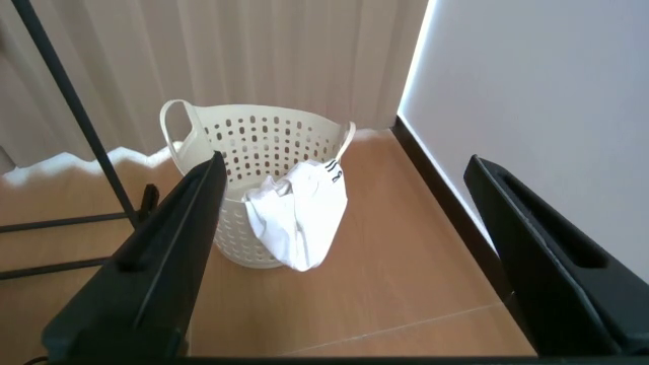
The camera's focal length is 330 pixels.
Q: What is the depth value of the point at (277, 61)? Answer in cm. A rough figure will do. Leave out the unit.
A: 115
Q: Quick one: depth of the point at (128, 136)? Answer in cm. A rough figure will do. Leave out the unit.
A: 120
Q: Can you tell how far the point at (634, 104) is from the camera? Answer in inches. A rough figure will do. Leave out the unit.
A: 22
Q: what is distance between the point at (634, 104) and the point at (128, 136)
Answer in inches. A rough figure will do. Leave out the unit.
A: 56
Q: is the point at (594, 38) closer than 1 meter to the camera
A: Yes
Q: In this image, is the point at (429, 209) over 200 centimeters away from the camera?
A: No
